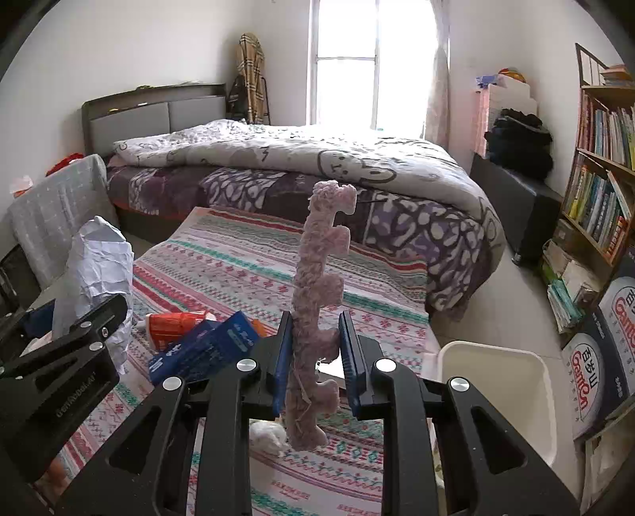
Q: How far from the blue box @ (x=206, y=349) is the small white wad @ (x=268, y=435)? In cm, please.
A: 12
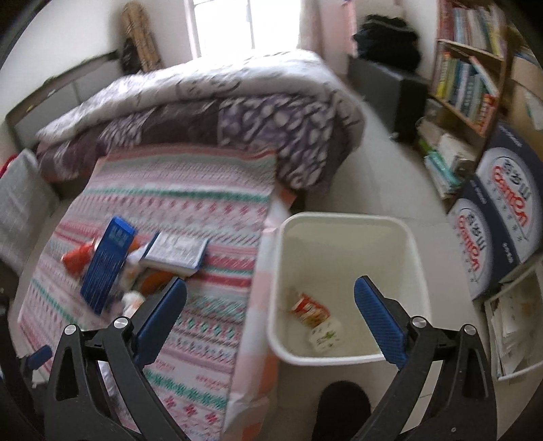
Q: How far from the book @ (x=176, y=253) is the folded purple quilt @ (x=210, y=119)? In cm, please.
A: 36
